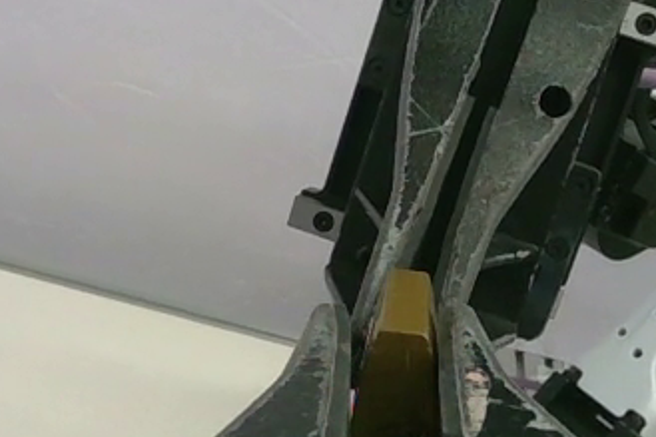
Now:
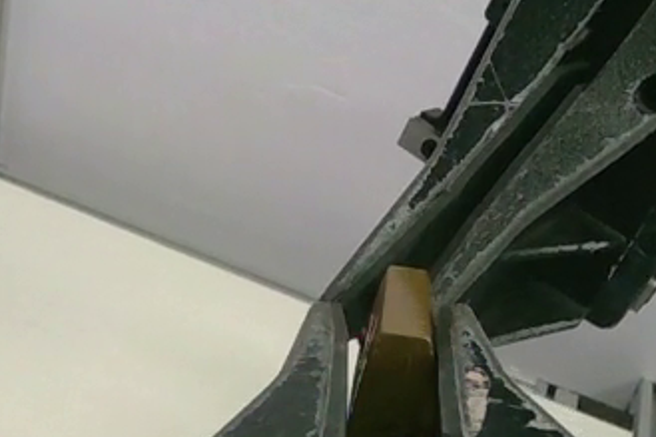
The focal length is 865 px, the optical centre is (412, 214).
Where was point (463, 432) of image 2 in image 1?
on the gripper
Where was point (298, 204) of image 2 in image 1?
[118, 205]
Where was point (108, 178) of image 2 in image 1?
out of view
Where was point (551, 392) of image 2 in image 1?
hidden
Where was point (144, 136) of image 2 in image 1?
out of view
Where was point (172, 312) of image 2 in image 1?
out of view
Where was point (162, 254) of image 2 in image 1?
out of view
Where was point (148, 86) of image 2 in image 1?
out of view
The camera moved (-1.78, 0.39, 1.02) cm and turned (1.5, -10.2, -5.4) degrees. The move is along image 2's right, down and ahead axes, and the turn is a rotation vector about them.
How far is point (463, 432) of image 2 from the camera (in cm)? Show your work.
Same point in image 1: it moves with the camera, so can't triangulate
Depth ≈ 8.9 cm
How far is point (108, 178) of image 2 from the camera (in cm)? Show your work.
Same point in image 1: out of view, so can't triangulate
Depth ≈ 89.2 cm
